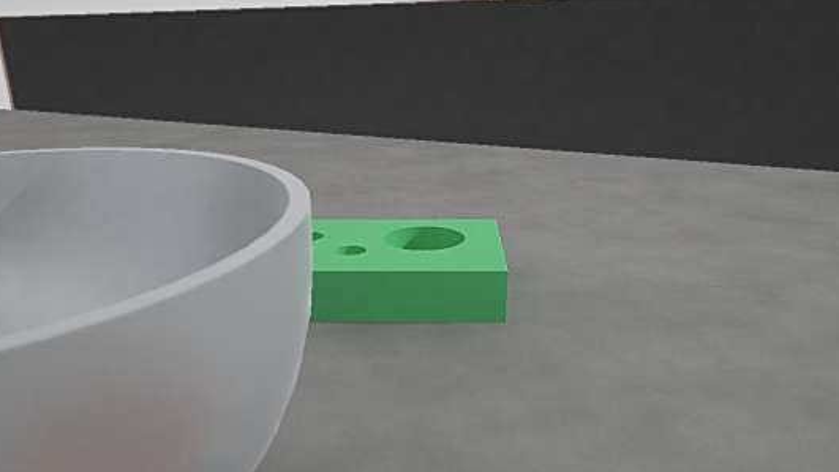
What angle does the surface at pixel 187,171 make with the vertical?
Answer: 1°
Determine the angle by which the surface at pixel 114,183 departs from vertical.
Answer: 2°
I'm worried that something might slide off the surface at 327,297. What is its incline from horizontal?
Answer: 90°
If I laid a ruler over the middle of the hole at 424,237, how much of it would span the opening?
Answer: 3.8cm
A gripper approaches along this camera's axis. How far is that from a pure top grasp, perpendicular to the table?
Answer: 73°
